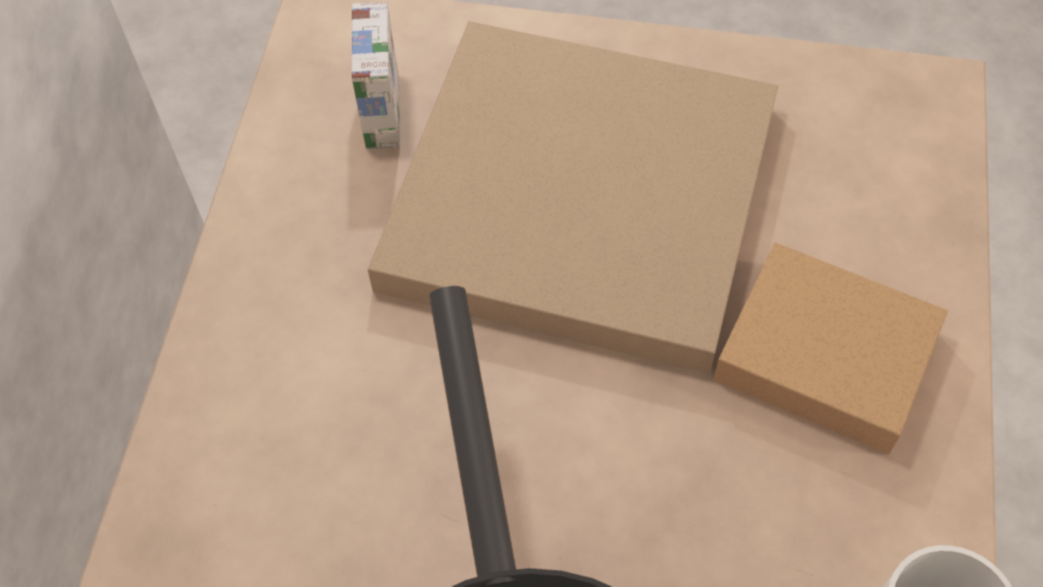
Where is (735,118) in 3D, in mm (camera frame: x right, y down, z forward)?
(158, -130, 945)

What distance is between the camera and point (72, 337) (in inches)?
45.46

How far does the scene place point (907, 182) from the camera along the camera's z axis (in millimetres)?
951

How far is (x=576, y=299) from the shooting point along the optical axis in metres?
0.87

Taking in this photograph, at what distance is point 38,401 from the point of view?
1.10 metres

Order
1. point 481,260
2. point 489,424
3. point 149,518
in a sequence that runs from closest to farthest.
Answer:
point 489,424 → point 149,518 → point 481,260

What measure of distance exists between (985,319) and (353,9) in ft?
1.65

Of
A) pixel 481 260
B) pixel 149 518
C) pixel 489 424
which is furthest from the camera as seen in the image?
pixel 481 260

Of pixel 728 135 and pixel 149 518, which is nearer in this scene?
pixel 149 518

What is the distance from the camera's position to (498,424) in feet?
2.81

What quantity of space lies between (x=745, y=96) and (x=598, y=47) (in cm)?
13.5

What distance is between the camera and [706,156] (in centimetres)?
92.8

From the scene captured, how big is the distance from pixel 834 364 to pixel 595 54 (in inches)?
12.07

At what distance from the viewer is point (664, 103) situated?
3.125 feet

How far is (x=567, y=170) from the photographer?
3.028 ft

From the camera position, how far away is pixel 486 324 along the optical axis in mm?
896

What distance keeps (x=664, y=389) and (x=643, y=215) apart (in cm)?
12.5

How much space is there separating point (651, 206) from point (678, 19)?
3.866 feet

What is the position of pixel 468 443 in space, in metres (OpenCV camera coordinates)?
(-0.029, 0.084, 0.712)

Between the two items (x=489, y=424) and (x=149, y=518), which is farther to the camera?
(x=149, y=518)

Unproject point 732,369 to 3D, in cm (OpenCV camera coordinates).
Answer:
(14.0, 5.1, 84.7)

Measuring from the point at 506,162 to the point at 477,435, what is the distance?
0.908 ft
